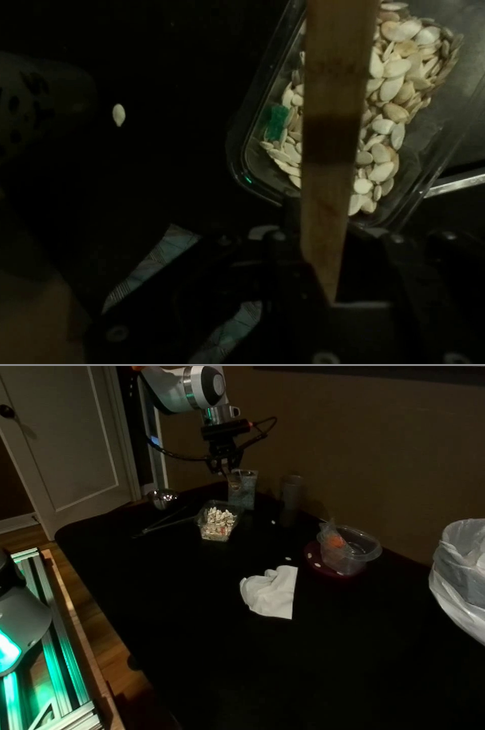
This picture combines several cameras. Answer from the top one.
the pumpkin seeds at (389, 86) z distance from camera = 277 millimetres.
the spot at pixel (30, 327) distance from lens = 365 millimetres.
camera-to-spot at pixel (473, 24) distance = 250 millimetres.
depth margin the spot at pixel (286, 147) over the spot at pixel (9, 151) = 67 millimetres.
